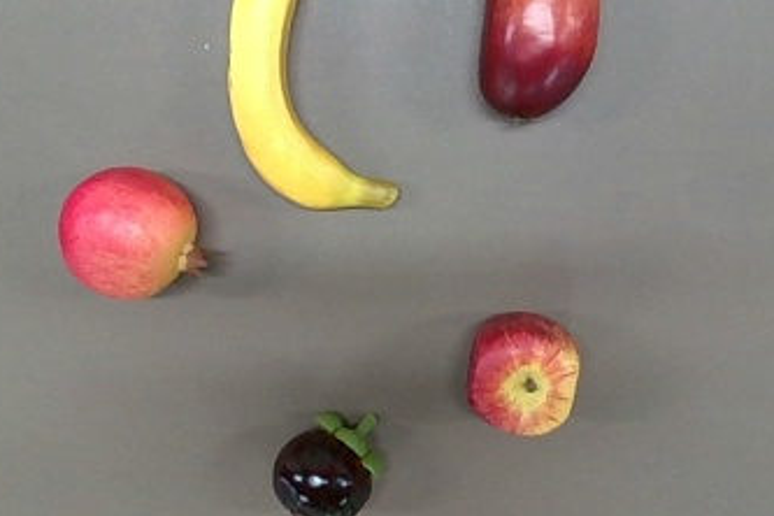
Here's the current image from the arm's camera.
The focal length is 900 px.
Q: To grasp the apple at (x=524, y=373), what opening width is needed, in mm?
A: Around 63 millimetres across.
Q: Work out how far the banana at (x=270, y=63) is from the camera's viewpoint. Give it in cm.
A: 51.9 centimetres from the camera.
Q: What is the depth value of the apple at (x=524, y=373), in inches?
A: Approximately 20.0 inches.
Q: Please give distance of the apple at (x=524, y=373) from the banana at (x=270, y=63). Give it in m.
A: 0.228 metres
